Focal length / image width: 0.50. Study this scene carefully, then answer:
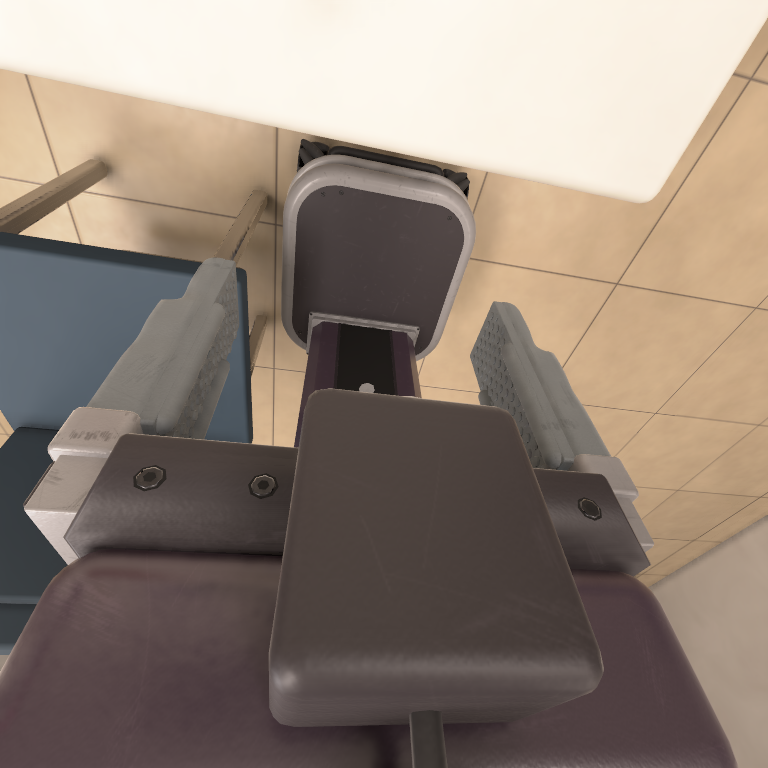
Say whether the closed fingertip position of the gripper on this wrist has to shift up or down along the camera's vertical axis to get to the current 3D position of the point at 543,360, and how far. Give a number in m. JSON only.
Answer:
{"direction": "down", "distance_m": 0.020}

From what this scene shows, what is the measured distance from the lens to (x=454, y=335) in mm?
1305

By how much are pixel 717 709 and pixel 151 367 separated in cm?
362.1

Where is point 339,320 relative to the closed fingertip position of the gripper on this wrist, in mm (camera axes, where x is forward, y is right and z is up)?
(787, -97, 122)

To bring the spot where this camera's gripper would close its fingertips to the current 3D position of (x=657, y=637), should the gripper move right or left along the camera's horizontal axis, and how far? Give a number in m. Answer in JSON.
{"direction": "right", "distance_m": 0.049}

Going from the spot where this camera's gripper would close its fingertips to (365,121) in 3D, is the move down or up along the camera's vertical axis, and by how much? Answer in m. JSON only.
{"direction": "up", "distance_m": 0.146}

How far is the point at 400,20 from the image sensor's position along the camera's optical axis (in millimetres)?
232

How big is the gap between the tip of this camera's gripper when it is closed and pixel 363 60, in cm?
19.1

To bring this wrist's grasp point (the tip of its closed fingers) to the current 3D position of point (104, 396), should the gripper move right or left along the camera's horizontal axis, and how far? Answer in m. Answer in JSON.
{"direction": "left", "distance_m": 0.053}

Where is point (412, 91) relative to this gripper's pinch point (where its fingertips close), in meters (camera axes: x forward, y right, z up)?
(0.099, 0.026, 0.159)

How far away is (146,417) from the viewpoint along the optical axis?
85 mm

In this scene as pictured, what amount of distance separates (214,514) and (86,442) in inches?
1.35

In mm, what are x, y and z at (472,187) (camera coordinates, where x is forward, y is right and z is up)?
(996, 220, 489)

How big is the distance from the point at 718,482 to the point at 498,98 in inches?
96.08

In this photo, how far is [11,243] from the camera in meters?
0.583

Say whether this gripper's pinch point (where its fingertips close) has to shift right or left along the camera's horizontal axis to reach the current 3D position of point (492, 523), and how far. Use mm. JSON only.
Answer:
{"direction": "right", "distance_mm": 20}

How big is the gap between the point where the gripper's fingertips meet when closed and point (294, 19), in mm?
201

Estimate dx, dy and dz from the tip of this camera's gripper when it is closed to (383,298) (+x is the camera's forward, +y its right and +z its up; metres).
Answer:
(0.764, 0.006, 0.169)

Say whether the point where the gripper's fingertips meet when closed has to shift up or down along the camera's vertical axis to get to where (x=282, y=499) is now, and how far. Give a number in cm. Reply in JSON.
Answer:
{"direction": "down", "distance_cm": 4.7}

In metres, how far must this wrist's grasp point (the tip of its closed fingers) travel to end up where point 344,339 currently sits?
0.749
